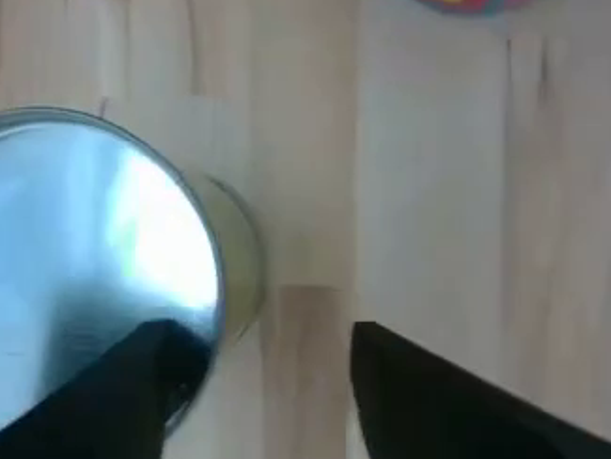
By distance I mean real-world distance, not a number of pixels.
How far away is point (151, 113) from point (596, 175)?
13.9cm

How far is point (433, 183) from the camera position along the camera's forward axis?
0.199 meters

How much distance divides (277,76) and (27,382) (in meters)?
0.134

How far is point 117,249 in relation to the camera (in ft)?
0.329

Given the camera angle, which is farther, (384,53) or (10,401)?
(384,53)

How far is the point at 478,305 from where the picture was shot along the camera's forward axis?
0.197 m

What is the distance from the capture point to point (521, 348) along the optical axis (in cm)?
19.6

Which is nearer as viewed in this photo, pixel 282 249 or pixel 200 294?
pixel 200 294

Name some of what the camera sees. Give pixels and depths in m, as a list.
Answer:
- can (46, 283): 0.100 m

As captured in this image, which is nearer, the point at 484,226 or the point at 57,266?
the point at 57,266

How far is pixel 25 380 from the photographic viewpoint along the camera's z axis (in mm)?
99

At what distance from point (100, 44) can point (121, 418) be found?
6.61 inches

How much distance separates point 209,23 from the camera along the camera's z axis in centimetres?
20.3

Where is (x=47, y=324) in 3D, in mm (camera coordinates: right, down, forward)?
(-45, 17, 100)

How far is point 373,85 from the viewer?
0.200 m

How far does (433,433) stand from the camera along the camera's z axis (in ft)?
0.260

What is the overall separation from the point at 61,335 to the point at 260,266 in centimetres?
10.1

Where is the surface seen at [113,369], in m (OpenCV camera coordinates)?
(-0.027, 0.019, 0.081)
